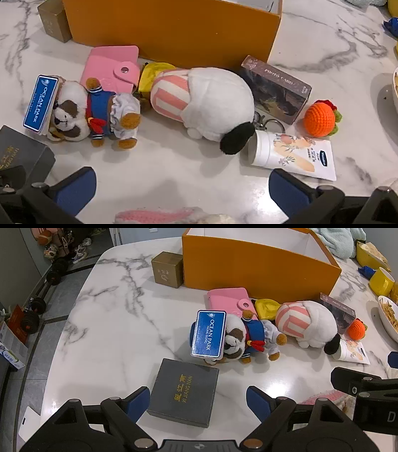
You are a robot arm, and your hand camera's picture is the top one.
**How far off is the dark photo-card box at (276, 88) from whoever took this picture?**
29.6 centimeters

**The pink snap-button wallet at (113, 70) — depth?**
34.1 centimeters

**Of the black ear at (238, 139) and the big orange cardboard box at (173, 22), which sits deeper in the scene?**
the big orange cardboard box

